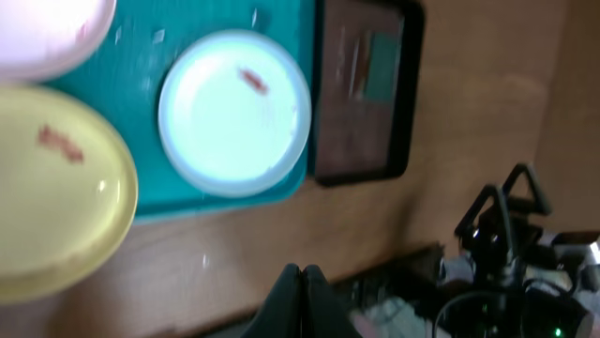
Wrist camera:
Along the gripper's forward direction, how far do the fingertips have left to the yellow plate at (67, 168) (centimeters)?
18.6 centimeters
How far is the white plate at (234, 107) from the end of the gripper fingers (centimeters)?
30.0 centimeters
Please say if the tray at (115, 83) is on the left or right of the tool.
left
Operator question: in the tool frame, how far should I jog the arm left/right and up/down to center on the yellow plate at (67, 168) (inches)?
left by 8.7 inches, down by 2.1 inches
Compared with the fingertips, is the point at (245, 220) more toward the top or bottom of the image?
top
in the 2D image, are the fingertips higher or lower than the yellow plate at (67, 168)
lower
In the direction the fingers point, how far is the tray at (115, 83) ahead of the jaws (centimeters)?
23.5 centimeters
